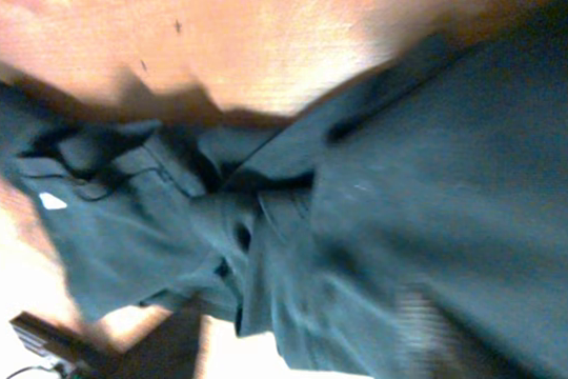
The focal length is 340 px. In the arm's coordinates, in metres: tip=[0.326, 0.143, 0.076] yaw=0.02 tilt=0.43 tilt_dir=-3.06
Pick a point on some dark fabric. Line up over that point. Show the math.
Dark fabric: at (449, 187)
Spot straight below the gripper: (365, 212)
Offset right in the picture ≈ 0.030 m
Offset up in the picture ≈ 0.016 m
Picture right, in the arm's axes = (cos(yaw), sin(yaw)) = (cos(0.02), sin(0.02)) = (1.000, 0.020)
Picture up, in the arm's axes = (-sin(yaw), cos(yaw)) = (-0.020, 1.000)
Move = offset right * picture right + offset up * picture up = 0.030 * (1.000, 0.020) + 0.016 * (-0.020, 1.000) = (0.030, 0.017) m
Target = tip + move = (0.326, 0.143) + (0.030, 0.017) = (0.356, 0.160) m
Length of the move = sqrt(0.030^2 + 0.017^2) = 0.034 m
Lined up before the move (within 0.02 m)? 0.034 >= 0.02, so no
